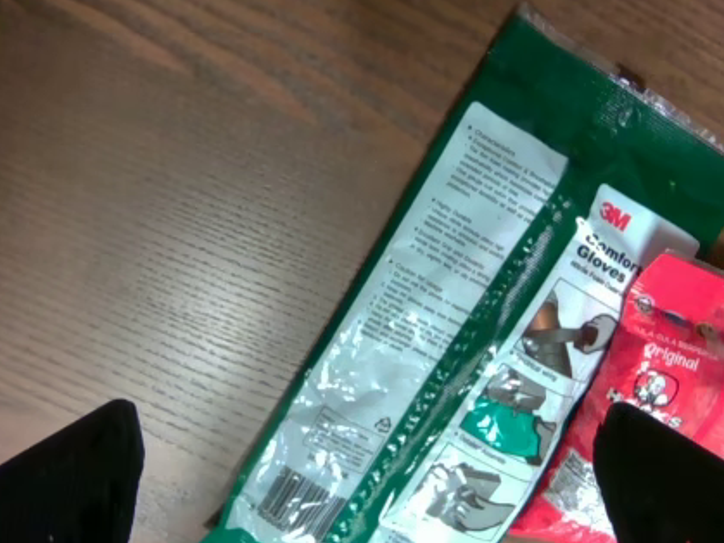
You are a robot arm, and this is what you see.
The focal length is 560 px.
The gripper needs to line up with the red pouch at pixel (719, 360); what side-to-side move does that take, in centimeters? Reply in plain English. Answer: For the red pouch at pixel (719, 360): 16.2 centimeters to the right.
The gripper needs to line up with the green pack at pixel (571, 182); what side-to-side move does that take, in centimeters? Tell me briefly. Answer: For the green pack: 9.6 centimeters to the right.
How much more forward travel do the fingers need to be level with the red pouch at pixel (719, 360), in centimeters? Tell me briefly. Answer: Around 12.9 centimeters to go.
